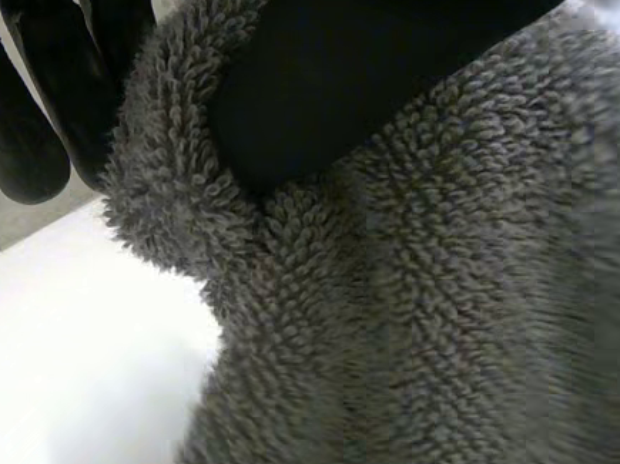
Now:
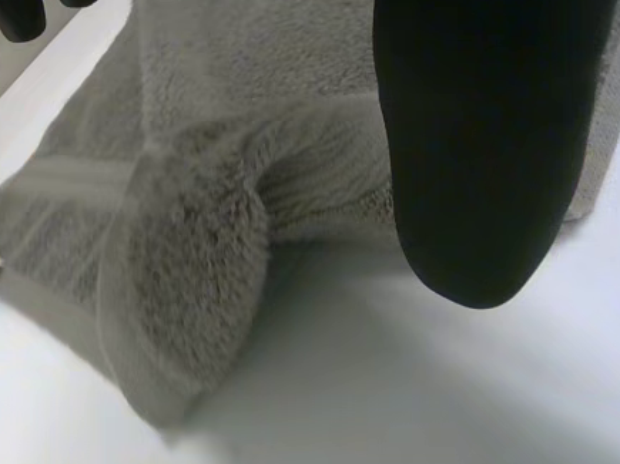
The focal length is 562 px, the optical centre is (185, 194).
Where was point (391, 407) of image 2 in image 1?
out of view
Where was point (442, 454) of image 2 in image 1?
out of view
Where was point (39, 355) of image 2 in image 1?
out of view
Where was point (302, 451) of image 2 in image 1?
out of view
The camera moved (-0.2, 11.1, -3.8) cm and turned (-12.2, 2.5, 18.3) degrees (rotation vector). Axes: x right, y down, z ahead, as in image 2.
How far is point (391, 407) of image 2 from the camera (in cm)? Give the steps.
In image 1: out of view, so can't triangulate
Estimated depth: about 16.0 cm
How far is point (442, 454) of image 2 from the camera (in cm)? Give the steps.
In image 1: out of view, so can't triangulate
Estimated depth: about 14.5 cm
